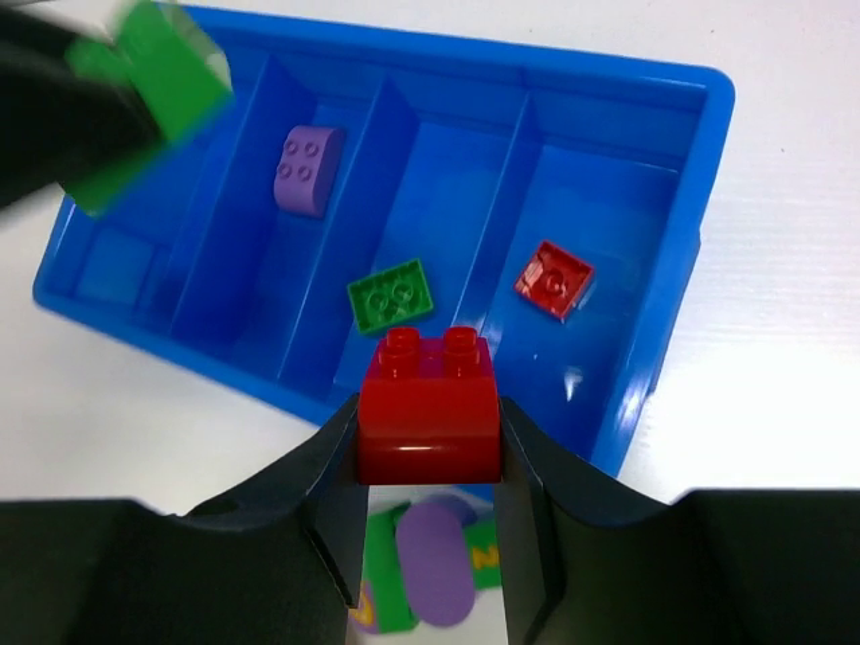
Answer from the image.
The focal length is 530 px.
The tray at 488,151 reaches the green brick at 393,296 after moving, by the camera's directions, 2 inches left, 4 inches down and 1 inch back.
For the purple brick at 305,174 versus the green brick at 393,296 in the camera frame, the vertical direction is up.
Carrying the tray at 488,151 to the purple brick at 305,174 means a horizontal move to the left in the frame.
